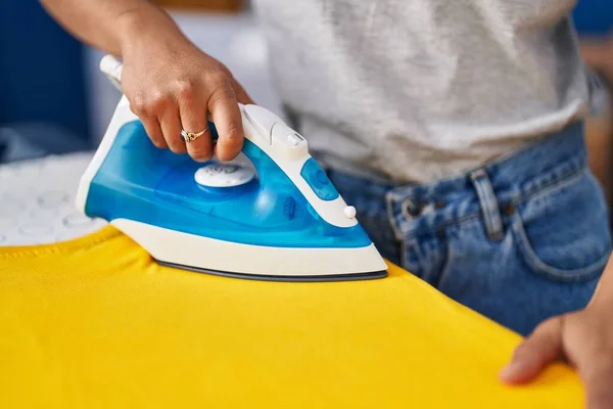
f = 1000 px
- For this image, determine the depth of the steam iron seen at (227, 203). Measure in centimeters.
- 83.8 centimeters
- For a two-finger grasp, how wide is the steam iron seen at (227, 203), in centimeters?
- 14.2 centimeters
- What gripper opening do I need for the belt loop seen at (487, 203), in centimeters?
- 1.4 centimeters
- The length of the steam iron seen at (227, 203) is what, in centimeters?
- 25.0 centimeters
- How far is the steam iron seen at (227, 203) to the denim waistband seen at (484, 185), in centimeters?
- 23.1 centimeters
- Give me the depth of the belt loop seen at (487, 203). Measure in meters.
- 0.886 meters
